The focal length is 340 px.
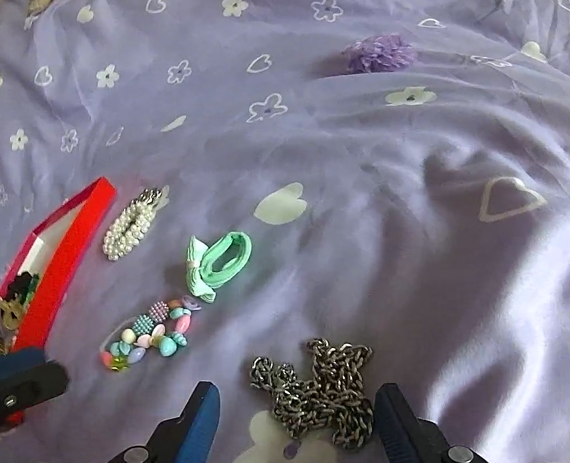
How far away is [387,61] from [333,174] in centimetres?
17.5

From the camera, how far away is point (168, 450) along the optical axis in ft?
0.232

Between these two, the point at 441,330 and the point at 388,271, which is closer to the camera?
the point at 441,330

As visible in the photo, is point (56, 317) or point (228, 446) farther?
point (56, 317)

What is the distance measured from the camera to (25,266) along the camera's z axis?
1.337ft

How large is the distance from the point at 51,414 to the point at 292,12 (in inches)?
21.87

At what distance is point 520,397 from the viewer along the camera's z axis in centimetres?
8.4

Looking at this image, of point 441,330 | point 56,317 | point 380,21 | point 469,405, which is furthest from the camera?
point 380,21

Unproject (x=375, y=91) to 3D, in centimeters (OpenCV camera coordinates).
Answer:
(7.9, -13.1, 28.7)

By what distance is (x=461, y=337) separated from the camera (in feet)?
0.334

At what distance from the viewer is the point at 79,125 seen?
1.738 feet

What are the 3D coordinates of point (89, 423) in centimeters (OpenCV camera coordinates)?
(-11.5, 10.4, 15.0)

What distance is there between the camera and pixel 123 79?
1.664ft

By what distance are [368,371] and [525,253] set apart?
79 millimetres

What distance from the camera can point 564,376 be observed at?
87 millimetres

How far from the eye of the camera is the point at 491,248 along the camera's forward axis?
0.414 feet

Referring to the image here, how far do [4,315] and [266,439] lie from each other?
0.352 meters

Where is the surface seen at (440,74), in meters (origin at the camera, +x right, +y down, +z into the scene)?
(0.144, -0.158, 0.281)

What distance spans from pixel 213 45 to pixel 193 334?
1.552ft

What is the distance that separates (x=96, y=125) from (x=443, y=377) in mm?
627

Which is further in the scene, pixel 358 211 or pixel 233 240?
pixel 233 240

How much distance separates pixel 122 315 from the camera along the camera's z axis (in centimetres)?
21.5

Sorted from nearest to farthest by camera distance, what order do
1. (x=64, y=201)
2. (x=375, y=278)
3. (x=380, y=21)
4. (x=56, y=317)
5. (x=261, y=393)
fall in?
(x=261, y=393) → (x=375, y=278) → (x=56, y=317) → (x=380, y=21) → (x=64, y=201)
